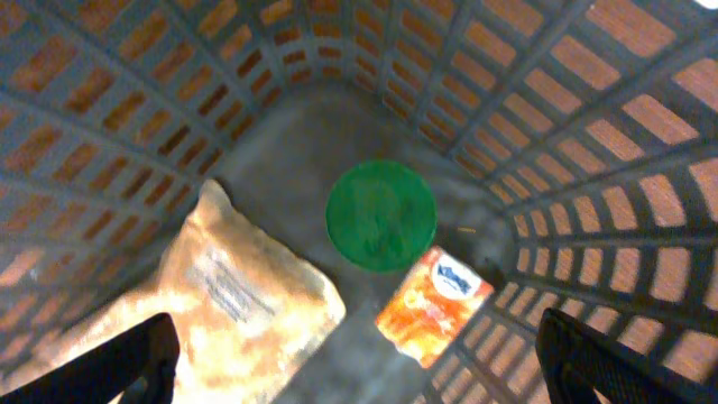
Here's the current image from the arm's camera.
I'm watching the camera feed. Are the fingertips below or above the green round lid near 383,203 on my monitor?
Below.
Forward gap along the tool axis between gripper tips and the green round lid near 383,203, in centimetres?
Around 12.0 centimetres.
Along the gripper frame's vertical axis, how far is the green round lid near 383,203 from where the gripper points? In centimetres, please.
Down: 2.2 centimetres.
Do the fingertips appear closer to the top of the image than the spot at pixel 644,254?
No.
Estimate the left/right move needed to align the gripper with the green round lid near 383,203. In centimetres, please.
Right: 1.4 centimetres.
